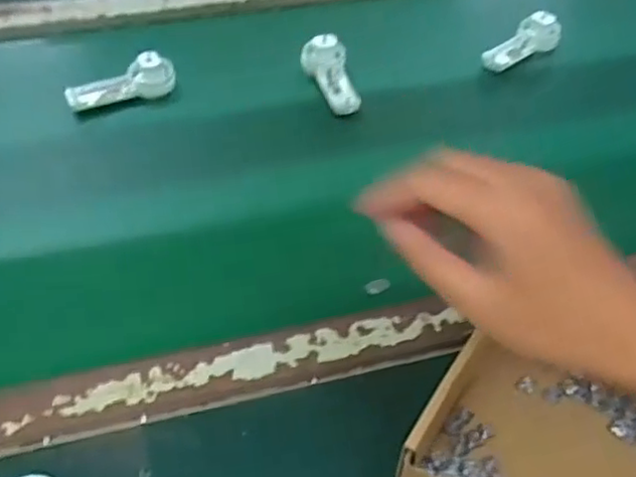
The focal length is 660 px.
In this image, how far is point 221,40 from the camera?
2.108 feet

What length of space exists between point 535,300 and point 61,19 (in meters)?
0.556

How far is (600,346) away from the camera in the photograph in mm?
270

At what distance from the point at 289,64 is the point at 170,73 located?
0.110 meters

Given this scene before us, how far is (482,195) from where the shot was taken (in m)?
0.284

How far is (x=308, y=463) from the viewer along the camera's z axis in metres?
0.365

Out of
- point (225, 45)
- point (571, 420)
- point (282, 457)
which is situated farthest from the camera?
point (225, 45)

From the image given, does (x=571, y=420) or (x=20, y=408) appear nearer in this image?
(x=20, y=408)

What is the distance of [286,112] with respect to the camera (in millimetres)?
590

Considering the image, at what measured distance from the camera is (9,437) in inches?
14.48

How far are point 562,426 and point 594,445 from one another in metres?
0.024

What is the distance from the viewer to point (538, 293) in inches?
10.70

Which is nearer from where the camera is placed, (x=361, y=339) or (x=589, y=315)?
(x=589, y=315)

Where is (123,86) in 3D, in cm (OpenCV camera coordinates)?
(-16.9, -13.2, 57.2)

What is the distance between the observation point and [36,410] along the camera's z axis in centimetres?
37.9

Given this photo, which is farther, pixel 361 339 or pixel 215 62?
pixel 215 62

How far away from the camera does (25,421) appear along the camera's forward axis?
0.375 meters

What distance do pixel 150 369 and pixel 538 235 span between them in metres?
0.245

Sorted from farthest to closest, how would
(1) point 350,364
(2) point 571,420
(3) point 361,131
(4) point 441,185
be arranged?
(3) point 361,131 → (2) point 571,420 → (1) point 350,364 → (4) point 441,185

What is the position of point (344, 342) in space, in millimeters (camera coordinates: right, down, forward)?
(17, 66, 417)

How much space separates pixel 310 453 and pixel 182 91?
0.361 m

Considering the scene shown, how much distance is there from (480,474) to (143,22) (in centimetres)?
51.8

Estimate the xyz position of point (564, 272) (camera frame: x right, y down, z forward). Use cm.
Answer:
(9.9, 1.4, 26.7)
